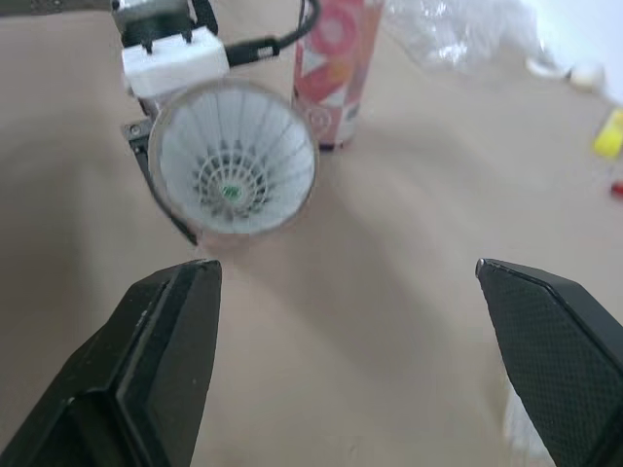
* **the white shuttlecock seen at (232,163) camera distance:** 17.7 cm
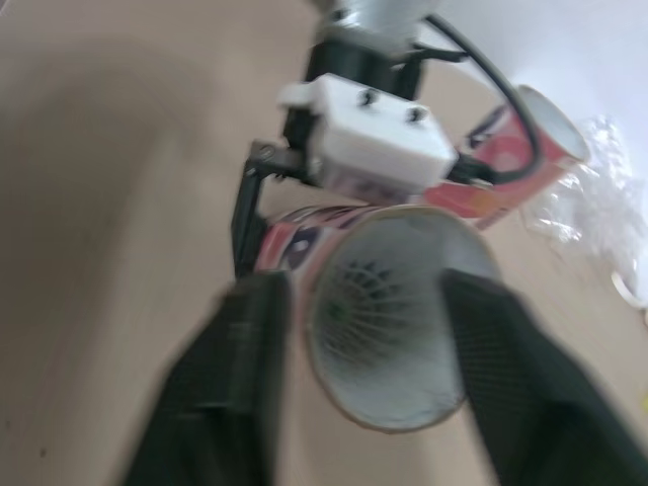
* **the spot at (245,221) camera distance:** 19.5 cm
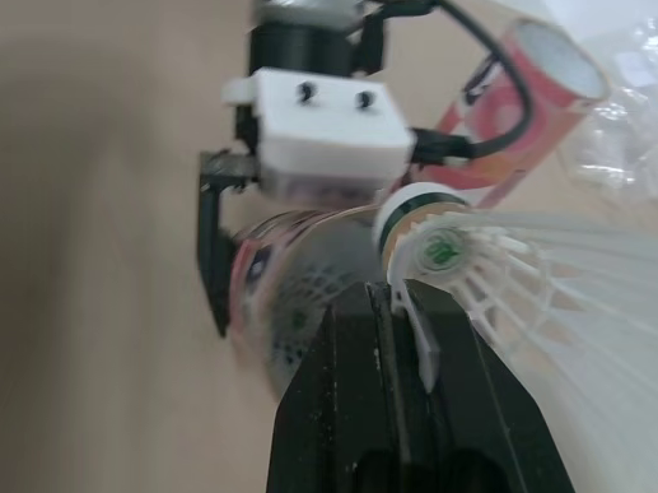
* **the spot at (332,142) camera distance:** 14.6 cm
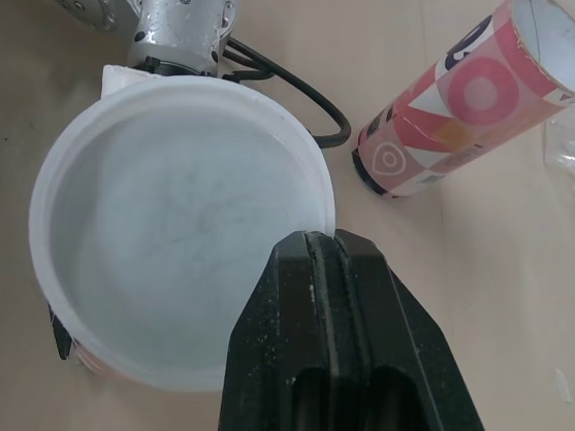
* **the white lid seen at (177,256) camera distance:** 10.3 cm
